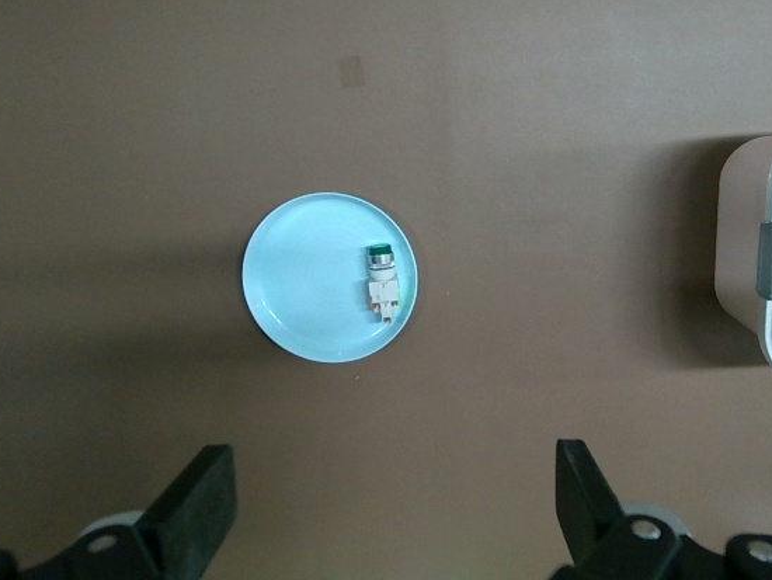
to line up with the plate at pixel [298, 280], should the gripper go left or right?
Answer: left
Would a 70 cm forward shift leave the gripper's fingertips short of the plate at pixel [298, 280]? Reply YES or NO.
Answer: NO
